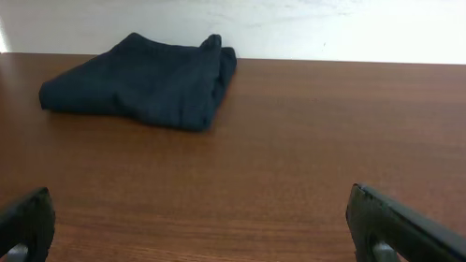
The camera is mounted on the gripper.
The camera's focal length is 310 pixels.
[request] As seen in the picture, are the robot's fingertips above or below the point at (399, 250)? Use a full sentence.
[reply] In the picture, the robot's fingertips are above the point at (399, 250).
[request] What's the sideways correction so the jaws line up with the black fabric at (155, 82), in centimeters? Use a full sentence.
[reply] Lining my fingers up with the black fabric at (155, 82) takes a sideways move of 7.4cm left.
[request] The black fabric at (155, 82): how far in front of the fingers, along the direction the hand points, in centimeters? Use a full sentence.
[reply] Along the gripper's pointing direction, the black fabric at (155, 82) lies ahead of the fingertips by 36.3cm.
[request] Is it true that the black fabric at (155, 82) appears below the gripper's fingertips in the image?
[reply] No.
